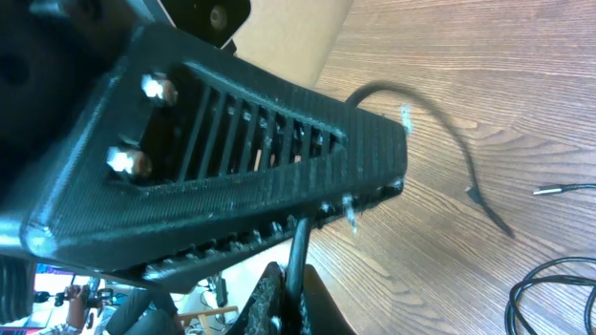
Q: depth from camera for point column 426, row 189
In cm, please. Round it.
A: 52 centimetres
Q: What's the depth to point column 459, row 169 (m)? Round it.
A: 0.48 metres
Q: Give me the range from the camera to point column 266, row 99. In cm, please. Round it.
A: 8 centimetres
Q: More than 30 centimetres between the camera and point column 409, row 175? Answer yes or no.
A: yes
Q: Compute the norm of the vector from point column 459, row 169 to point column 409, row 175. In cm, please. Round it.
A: 9 centimetres
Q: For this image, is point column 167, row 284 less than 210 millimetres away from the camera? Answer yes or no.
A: yes
